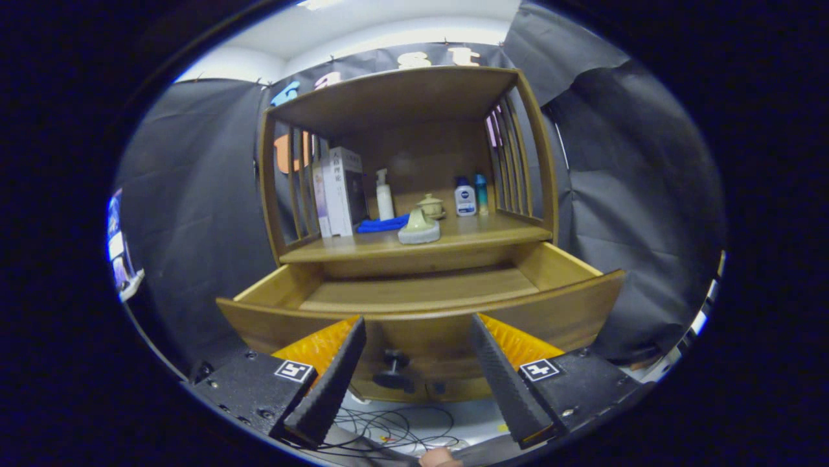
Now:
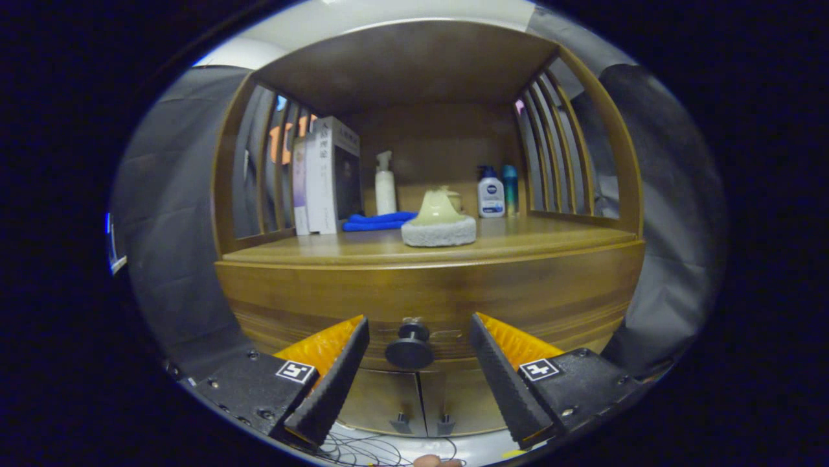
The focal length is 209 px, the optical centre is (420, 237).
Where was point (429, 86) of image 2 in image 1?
[412, 113]
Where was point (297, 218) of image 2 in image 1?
[321, 225]
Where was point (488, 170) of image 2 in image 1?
[462, 179]
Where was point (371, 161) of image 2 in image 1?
[372, 176]
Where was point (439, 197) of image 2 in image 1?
[417, 215]
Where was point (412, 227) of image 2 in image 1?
[403, 233]
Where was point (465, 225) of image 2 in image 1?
[431, 231]
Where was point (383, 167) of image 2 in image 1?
[381, 181]
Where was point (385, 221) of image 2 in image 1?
[386, 224]
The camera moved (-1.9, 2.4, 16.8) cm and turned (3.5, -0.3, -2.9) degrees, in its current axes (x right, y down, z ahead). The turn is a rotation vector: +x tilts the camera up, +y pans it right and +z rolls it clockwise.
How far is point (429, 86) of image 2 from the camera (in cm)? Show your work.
Same point in image 1: (412, 113)
Lens distortion: too large to triangulate
Depth ≈ 35.8 cm
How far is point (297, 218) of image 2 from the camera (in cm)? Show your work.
Same point in image 1: (321, 225)
Lens distortion: too large to triangulate
Depth ≈ 37.3 cm
